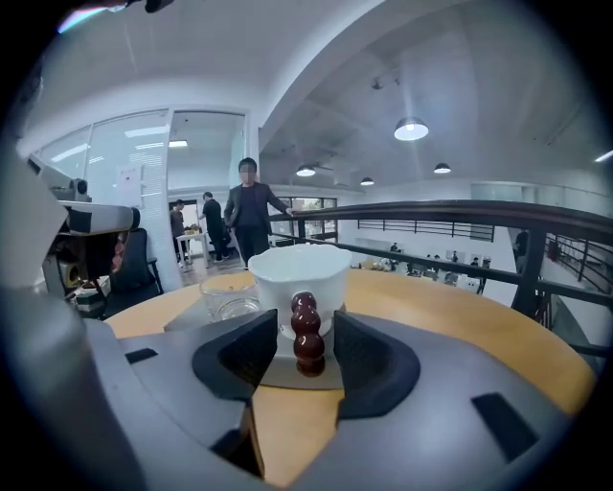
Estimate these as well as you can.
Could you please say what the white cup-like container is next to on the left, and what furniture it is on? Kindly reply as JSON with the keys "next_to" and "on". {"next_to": "clear glass", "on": "wooden table"}
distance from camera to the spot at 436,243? 4.17 meters
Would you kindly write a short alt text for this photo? A robot gripper reaches over a table in a bright indoor space while a man in a dark jacket stands by a railing.
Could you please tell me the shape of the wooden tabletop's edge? Curved, apparently round
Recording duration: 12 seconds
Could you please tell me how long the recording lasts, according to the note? The recording lasts 12 seconds.
